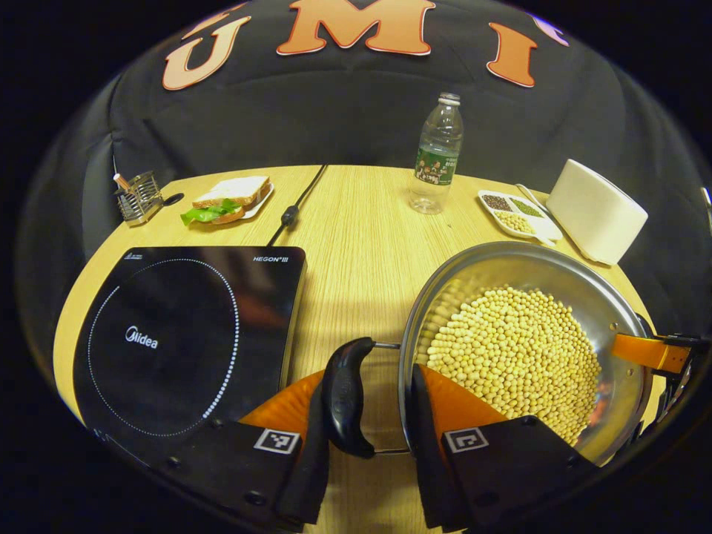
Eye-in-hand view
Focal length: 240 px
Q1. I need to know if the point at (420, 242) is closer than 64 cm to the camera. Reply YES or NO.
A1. YES

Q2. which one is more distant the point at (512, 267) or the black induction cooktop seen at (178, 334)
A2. the point at (512, 267)

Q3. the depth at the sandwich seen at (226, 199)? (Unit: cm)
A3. 31.4 cm

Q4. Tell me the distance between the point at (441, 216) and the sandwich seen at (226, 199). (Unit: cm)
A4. 34.2 cm

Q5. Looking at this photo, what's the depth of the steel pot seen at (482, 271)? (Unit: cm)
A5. 19.8 cm

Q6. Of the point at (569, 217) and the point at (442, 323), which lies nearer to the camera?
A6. the point at (442, 323)

